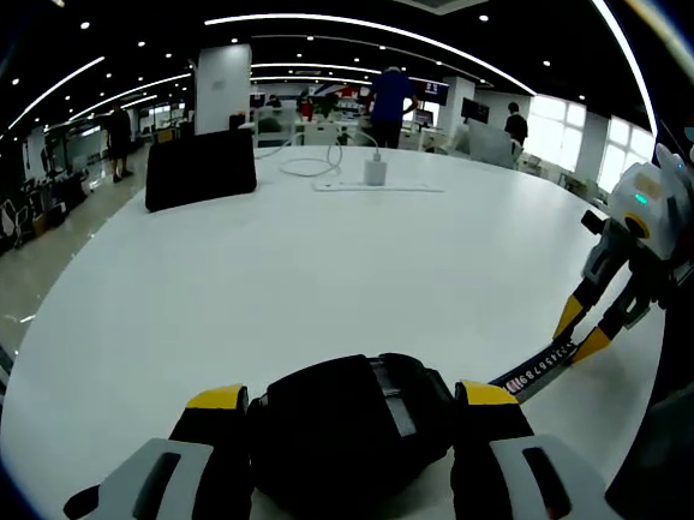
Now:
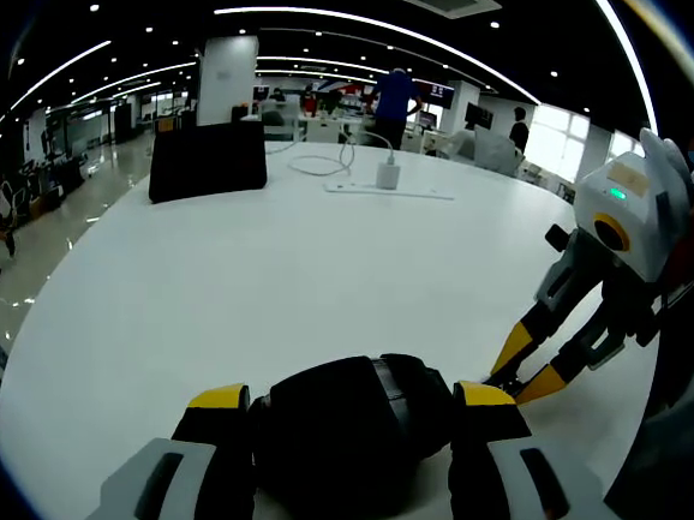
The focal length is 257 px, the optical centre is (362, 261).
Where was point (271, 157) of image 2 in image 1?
[261, 162]
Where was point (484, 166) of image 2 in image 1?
[482, 160]
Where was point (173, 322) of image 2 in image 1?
[164, 318]
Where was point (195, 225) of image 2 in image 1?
[188, 229]
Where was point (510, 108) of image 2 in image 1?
[506, 101]
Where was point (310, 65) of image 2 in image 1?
[304, 70]
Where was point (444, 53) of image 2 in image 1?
[437, 50]
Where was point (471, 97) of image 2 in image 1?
[466, 93]
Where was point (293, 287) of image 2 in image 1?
[276, 281]
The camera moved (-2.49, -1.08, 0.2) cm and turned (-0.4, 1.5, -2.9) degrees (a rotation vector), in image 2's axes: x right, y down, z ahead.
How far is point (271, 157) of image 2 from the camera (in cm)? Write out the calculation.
Match in image 1: (261, 162)
Lens distortion: too large to triangulate
Estimated depth ≈ 63.5 cm
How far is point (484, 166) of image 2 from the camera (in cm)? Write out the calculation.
Match in image 1: (482, 160)
Lens distortion: too large to triangulate
Estimated depth ≈ 136.0 cm
